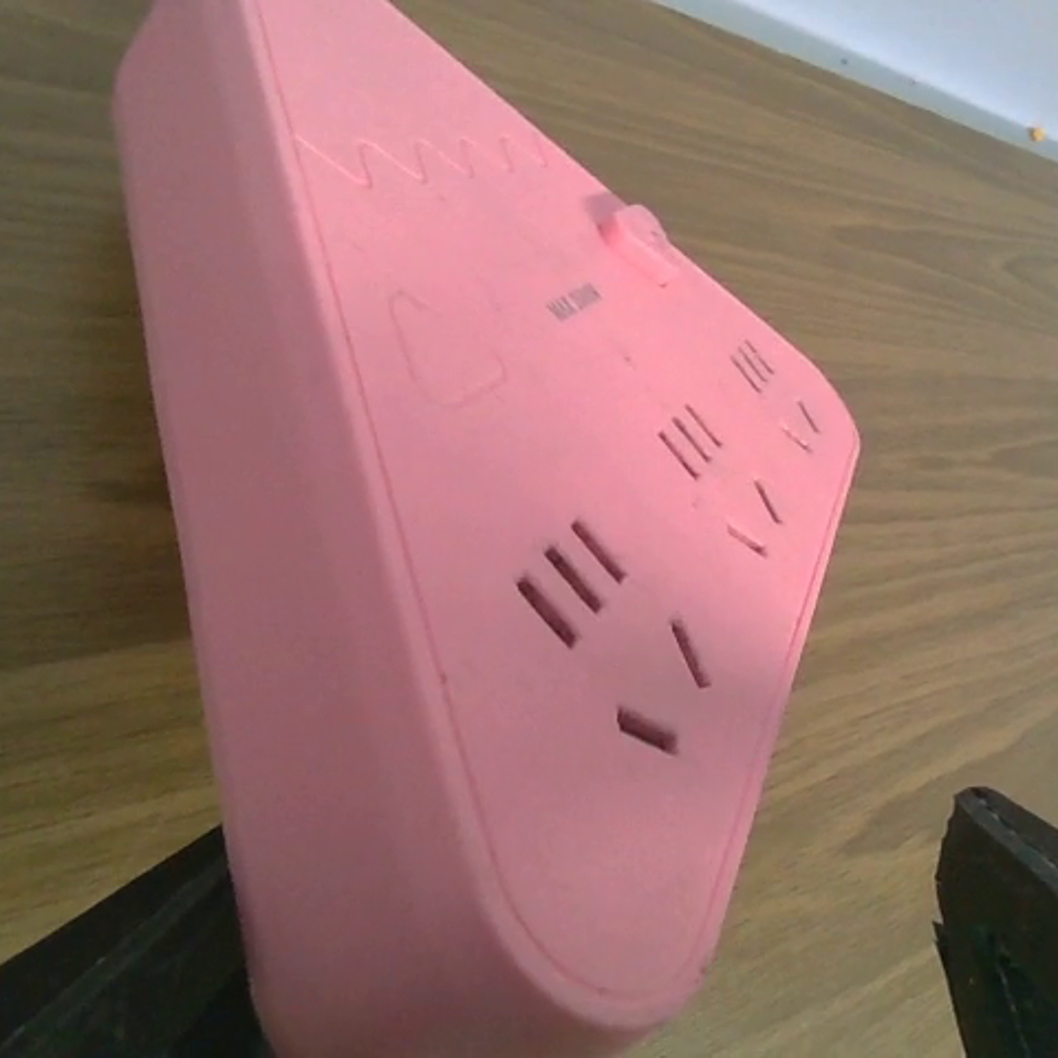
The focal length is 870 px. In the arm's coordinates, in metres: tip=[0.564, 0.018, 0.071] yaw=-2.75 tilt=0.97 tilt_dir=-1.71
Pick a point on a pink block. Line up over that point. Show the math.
Pink block: at (488, 858)
Where the gripper would land: (428, 853)
Gap right in the image ≈ -0.029 m (measured in the arm's xy plane; from this camera angle, the point appears right of the landing spot)
Gap up in the image ≈ -0.001 m
Image right, in the arm's axes = (cos(yaw), sin(yaw)) = (cos(-2.75), sin(-2.75)) = (-0.924, -0.382)
Image up, in the arm's axes = (-sin(yaw), cos(yaw)) = (0.382, -0.924)
Move = gap right × image right + gap up × image up = -0.029 × (-0.924, -0.382) + (-0.001) × (0.382, -0.924) = (0.026, 0.012) m
Target = tip + move = (0.564, 0.018) + (0.026, 0.012) = (0.590, 0.030) m
Length of the move = √(0.026² + 0.012²) = 0.029 m
Lined up before the move (within 0.02 m)? 0.029 ≥ 0.02, so no
